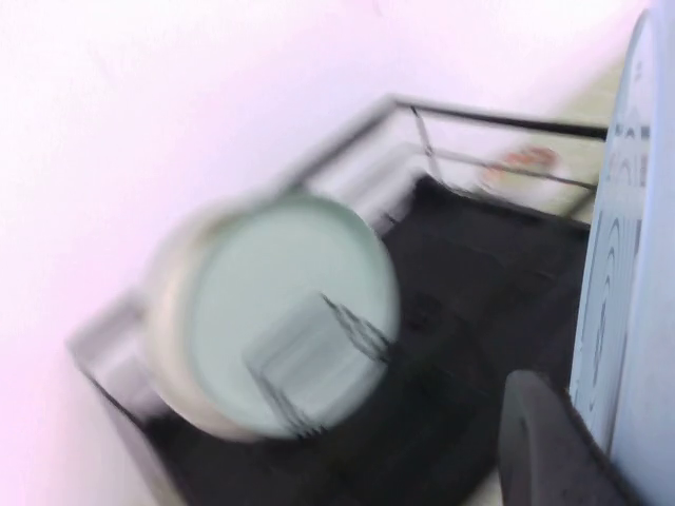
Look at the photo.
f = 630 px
distance from camera to the point at 483,175? Reply in plain English. The depth at the point at 483,175 is 779 millimetres.
Kindly provide the distance between the point at 492,72 and the point at 630,463. Reply in plain English. The segment joining the point at 492,72 and the point at 630,463 has a length of 697 millimetres.
I'm trying to figure out if the point at 206,472 or the point at 492,72 is closer to the camera. Which? Reply in plain English. Of the point at 206,472 and the point at 492,72, the lower depth value goes to the point at 206,472.
How far is the point at 572,226 to the point at 206,472? Reply in plain English. The real-world distance between the point at 572,226 and the point at 206,472 is approximately 408 millimetres.
I need to know which is nearer the camera, the point at 630,463 or the point at 572,226. Reply in plain English. Of the two, the point at 630,463 and the point at 572,226, the one nearest the camera is the point at 630,463.
Tell me the distance between the point at 68,336 and the point at 483,175. Reply in plain English. The actual distance between the point at 68,336 and the point at 483,175 is close to 499 millimetres.
